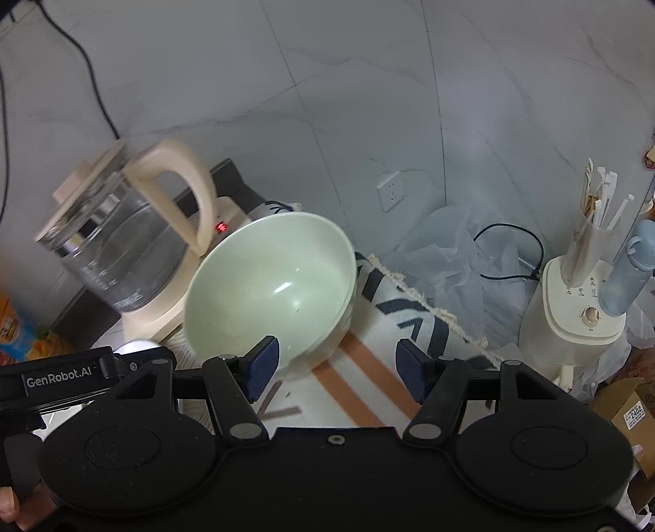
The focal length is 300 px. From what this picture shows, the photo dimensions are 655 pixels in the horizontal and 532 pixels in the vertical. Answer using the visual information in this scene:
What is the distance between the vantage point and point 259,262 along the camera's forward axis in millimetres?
290

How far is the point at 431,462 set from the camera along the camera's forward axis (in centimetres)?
4.7

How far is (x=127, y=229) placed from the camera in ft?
0.812

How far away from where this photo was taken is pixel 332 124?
558 mm

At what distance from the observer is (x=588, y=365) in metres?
0.460

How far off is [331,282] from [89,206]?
246 mm

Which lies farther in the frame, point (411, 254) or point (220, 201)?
point (411, 254)

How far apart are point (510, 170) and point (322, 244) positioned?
0.662m

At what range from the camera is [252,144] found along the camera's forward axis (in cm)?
48.1

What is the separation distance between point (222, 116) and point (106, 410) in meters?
0.479

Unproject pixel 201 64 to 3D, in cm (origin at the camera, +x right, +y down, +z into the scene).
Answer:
(-20.3, -30.8, 34.5)

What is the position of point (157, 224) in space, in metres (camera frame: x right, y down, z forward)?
(-0.187, -0.047, 0.276)

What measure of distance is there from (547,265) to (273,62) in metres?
0.643

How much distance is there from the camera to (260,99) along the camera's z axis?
1.449 ft

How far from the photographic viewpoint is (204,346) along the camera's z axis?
222mm

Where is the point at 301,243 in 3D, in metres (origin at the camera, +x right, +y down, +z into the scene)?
(-0.032, -0.024, 0.276)

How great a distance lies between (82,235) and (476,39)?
76.6 cm

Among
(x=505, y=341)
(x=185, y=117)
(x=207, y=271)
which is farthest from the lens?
(x=505, y=341)

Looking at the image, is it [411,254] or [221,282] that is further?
[411,254]

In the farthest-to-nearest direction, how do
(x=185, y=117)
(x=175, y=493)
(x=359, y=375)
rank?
(x=185, y=117) > (x=359, y=375) > (x=175, y=493)

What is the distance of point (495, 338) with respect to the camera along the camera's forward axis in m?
0.694

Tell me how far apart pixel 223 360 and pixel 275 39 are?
51.0 cm

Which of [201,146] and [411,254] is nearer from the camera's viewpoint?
[201,146]
